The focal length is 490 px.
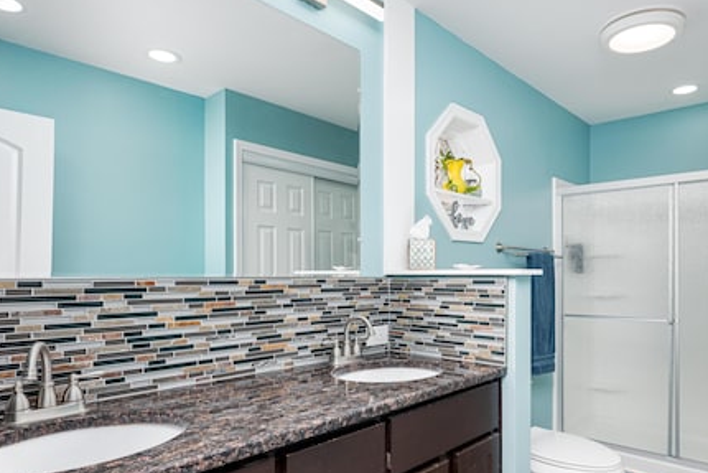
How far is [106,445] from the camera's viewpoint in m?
1.14

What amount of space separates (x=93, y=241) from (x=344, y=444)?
0.81 metres

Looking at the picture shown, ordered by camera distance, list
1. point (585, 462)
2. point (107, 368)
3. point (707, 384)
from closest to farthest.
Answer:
point (107, 368) → point (585, 462) → point (707, 384)

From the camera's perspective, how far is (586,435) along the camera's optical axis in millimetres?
2974

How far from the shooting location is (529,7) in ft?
7.22

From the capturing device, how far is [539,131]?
306cm

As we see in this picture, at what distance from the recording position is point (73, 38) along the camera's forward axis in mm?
1340

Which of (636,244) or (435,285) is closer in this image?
(435,285)

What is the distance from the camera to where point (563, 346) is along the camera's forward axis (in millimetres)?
3126

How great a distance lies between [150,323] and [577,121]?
3273mm

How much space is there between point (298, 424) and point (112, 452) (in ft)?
1.40

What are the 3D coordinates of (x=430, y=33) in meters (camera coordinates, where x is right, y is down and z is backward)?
(0.37, -0.93, -2.32)

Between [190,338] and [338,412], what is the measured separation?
0.56 meters

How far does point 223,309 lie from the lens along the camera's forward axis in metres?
1.57

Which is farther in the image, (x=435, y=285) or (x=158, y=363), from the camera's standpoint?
(x=435, y=285)

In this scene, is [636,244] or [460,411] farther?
[636,244]

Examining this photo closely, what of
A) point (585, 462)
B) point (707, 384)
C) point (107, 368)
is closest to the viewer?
point (107, 368)

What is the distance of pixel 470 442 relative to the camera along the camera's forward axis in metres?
1.52

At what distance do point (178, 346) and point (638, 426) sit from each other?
2.77 metres

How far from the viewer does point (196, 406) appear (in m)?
1.25

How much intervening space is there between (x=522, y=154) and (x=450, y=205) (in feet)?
2.68

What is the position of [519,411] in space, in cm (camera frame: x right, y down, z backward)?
(61, 64, -169)

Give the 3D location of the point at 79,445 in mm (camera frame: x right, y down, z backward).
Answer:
(-601, 468, -1125)
